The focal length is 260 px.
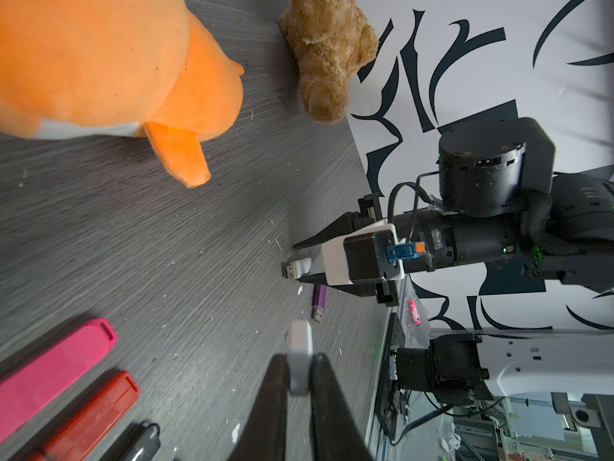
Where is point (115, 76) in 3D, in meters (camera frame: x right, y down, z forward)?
(-0.073, -0.054, 0.094)

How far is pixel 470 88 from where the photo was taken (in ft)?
1.72

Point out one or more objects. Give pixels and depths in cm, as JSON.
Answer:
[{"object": "small white cap", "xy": [299, 342], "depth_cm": 9.1}]

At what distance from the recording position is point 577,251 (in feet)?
0.69

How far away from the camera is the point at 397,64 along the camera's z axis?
55.0cm

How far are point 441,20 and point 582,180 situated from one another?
414 mm

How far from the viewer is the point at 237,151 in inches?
10.02

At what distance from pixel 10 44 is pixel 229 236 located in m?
0.17

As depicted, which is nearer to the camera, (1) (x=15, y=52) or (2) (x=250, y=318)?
(1) (x=15, y=52)

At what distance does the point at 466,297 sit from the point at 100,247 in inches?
32.24

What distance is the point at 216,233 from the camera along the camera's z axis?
0.22 m

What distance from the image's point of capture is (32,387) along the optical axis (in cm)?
10.8

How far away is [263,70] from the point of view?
12.63 inches

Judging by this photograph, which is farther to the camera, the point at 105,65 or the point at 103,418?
the point at 103,418

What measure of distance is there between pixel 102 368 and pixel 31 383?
0.098 ft

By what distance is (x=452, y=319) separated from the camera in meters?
0.79

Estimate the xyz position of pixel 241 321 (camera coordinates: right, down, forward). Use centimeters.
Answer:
(-5.5, 7.1, 22.3)

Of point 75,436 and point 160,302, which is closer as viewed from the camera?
point 75,436
